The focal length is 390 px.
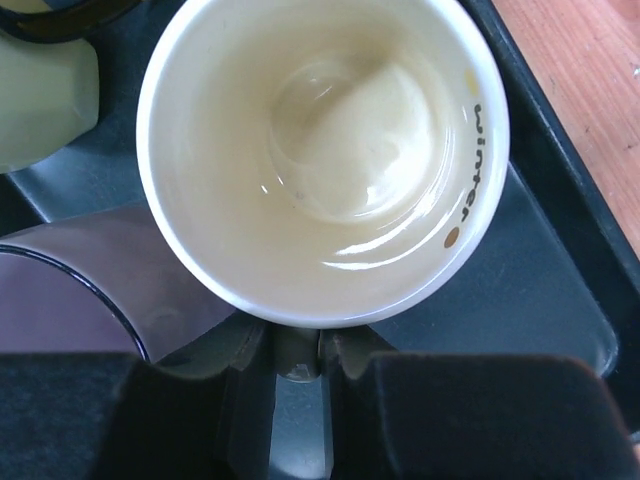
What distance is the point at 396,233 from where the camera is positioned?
0.115 meters

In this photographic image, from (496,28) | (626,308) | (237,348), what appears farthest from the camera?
(626,308)

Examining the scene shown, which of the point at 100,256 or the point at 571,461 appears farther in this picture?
the point at 100,256

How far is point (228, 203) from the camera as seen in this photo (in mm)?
115

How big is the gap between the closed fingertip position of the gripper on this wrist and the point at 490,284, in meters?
0.092

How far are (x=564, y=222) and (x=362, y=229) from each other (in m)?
0.094

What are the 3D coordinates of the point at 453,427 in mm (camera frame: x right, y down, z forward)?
(11, 15, 30)

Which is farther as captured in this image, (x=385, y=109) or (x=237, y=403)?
(x=385, y=109)

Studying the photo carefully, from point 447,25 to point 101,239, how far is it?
11.8cm

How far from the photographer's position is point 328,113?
14.4cm

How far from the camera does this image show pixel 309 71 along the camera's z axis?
0.439 ft

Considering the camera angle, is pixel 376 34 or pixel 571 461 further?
pixel 376 34

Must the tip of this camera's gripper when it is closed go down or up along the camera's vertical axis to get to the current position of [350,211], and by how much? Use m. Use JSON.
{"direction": "up", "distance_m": 0.029}

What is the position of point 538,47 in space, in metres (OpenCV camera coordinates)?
(0.087, -0.075, 0.151)

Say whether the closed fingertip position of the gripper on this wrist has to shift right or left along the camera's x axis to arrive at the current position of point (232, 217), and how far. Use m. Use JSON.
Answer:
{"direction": "left", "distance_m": 0.018}

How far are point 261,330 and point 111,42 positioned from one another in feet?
0.523

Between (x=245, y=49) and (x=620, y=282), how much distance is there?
16.4 centimetres

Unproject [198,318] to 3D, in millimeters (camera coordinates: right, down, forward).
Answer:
(-42, 28, 137)

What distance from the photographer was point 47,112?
5.62 inches

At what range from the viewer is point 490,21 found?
132 mm

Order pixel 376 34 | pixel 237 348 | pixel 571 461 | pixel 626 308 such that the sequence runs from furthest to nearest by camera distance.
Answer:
pixel 626 308, pixel 376 34, pixel 237 348, pixel 571 461

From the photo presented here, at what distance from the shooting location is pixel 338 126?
0.475ft

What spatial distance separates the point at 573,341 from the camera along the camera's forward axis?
0.181 m

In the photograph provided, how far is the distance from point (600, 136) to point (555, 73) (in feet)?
0.105

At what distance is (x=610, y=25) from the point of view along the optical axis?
145 mm

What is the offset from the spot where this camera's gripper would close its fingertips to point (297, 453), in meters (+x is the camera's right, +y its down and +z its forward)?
(-0.005, 0.108, 0.078)

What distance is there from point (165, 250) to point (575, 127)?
0.168 metres
